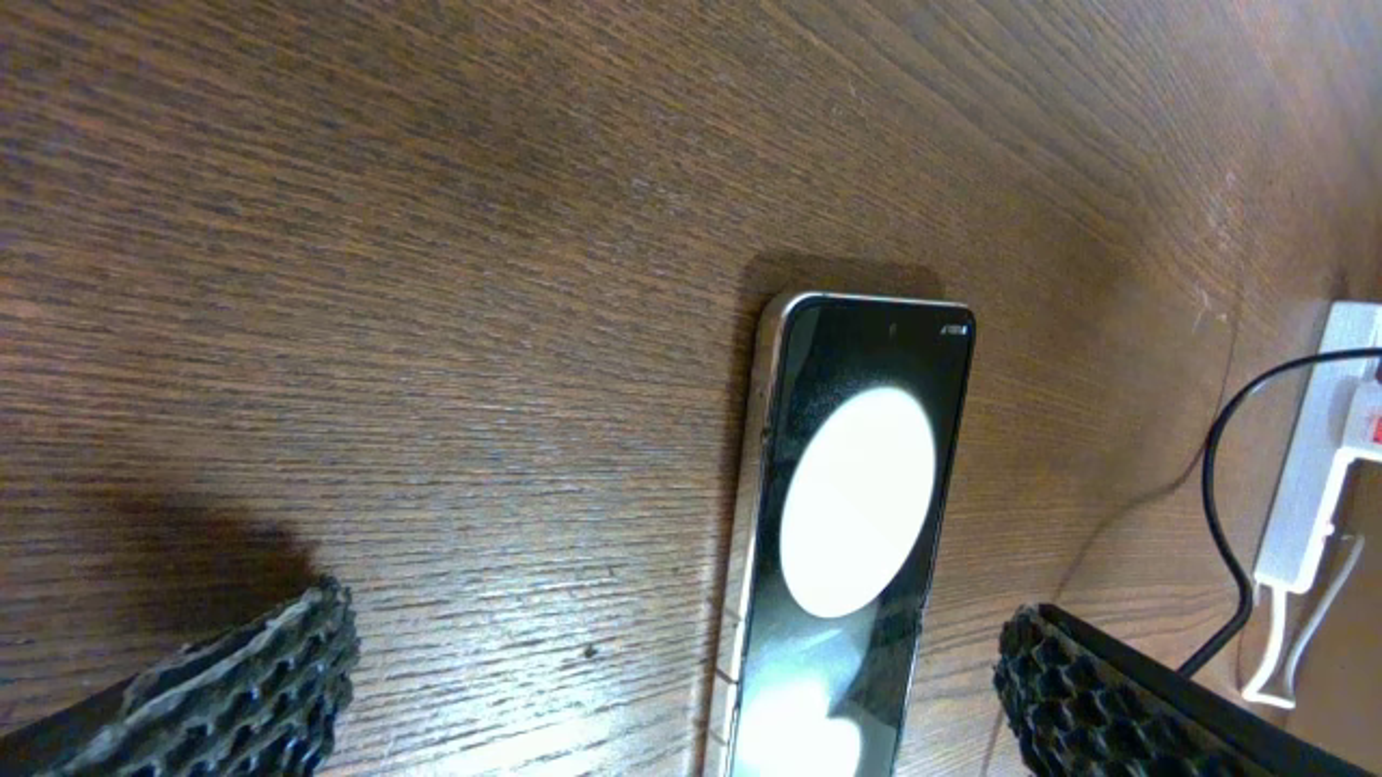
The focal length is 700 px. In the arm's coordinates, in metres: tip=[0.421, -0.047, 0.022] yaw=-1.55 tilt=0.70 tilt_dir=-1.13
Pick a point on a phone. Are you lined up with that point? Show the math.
Phone: pixel (860, 357)
Where the gripper would land, going straight down: (558, 548)
Error right in the picture ≈ 0.069 m
Error up in the picture ≈ 0.030 m
Picture right, in the arm's axes = (cos(yaw), sin(yaw)) = (cos(-1.55), sin(-1.55)) = (0.021, -1.000)
Picture up, in the arm's axes = (-sin(yaw), cos(yaw)) = (1.000, 0.021)
Move = error right * picture right + error up * picture up = 0.069 * (0.021, -1.000) + 0.030 * (1.000, 0.021) = (0.031, -0.068) m
New position = tip + move = (0.421, -0.047) + (0.031, -0.068) = (0.452, -0.115) m
Length of the move = sqrt(0.031^2 + (-0.068)^2) = 0.075 m
Lined up (within 0.02 m)? 0.075 >= 0.02, so no
